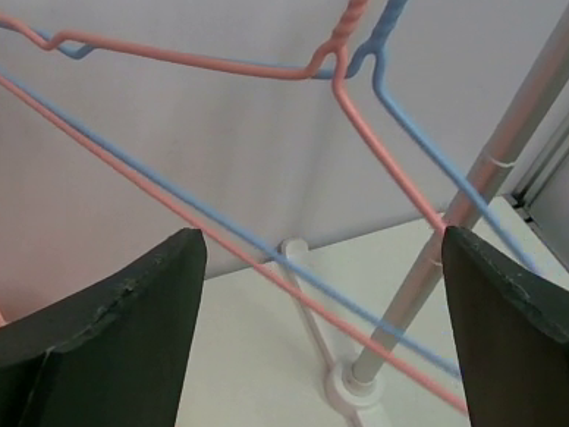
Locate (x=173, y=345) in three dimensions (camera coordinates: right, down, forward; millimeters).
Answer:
(-24, 28, 127)

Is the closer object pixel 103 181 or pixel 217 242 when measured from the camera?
pixel 103 181

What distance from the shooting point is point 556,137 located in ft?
2.685

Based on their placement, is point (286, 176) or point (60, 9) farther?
point (286, 176)

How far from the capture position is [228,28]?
42.5 centimetres

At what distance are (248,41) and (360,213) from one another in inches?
13.23

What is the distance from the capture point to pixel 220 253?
0.653 meters

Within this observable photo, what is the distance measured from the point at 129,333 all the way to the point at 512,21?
0.572 metres

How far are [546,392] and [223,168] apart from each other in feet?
1.574

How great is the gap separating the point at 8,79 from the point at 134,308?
0.339 metres

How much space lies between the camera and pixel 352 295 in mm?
695

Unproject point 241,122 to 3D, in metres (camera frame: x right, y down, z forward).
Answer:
(-0.038, -0.081, 0.509)

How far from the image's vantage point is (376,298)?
2.291 feet

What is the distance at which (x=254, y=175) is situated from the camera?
0.576m

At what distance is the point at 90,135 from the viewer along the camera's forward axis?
0.444 m

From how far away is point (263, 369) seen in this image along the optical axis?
0.615 meters

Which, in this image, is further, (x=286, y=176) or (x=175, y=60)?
(x=286, y=176)

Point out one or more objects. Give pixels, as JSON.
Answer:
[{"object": "hanger", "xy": [360, 0]}]
